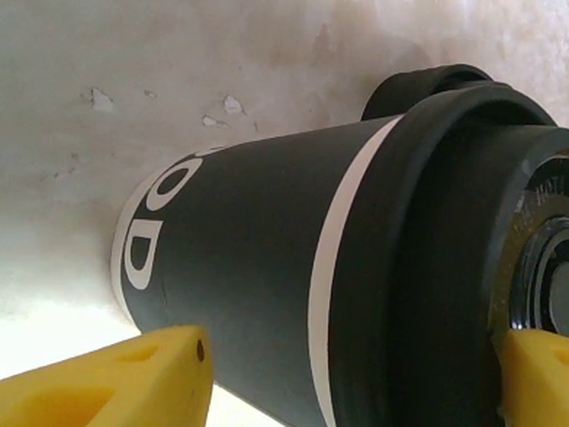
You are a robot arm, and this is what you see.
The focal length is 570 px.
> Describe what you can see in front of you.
A dark, cup-like container with a black lid lies tilted across a pale, worn surface, with white lettering and a light stripe around its side. Yellow gripper fingers show at the bottom of the view, one on each side of it. Bright light falls on the surface at the lower left.
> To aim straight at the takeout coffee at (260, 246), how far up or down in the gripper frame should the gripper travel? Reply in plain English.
0.3 inches up in the tool frame.
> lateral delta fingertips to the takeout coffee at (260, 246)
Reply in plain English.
0.7 inches left or so.
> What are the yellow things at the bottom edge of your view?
Most likely my gripper's fingers.
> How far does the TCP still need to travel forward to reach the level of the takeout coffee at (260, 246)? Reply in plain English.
The takeout coffee at (260, 246): 0.8 inches.
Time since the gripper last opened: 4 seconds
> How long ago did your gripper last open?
4 seconds ago.
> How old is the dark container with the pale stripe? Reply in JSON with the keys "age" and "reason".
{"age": null, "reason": "I can't tell how old it is from a photo."}
